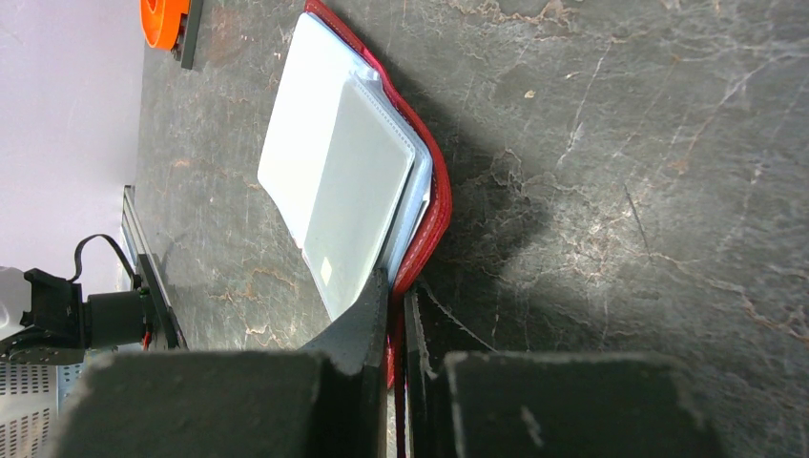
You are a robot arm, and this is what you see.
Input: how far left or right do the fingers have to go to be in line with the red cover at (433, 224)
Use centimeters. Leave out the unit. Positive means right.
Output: +1
